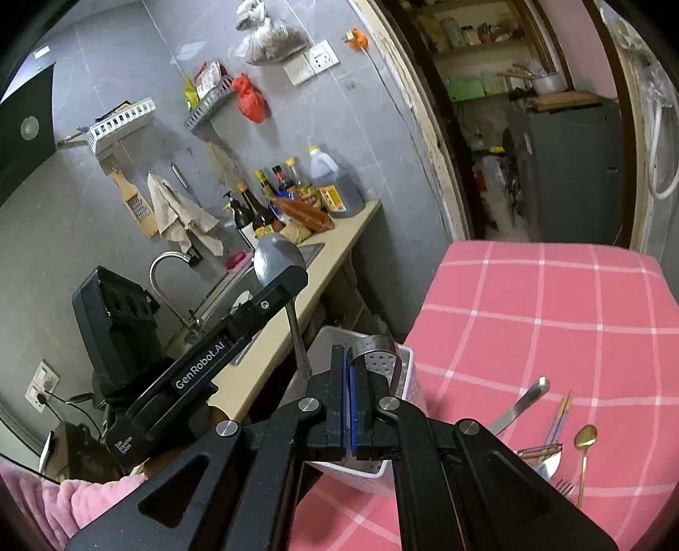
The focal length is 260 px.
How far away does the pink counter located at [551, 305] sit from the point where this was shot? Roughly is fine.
28 cm
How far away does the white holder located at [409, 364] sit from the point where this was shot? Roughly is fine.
20 cm
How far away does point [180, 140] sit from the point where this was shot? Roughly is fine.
75 cm
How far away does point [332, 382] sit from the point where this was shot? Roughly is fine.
9 cm
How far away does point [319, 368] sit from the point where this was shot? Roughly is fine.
22 cm
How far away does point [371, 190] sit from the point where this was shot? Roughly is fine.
82 cm
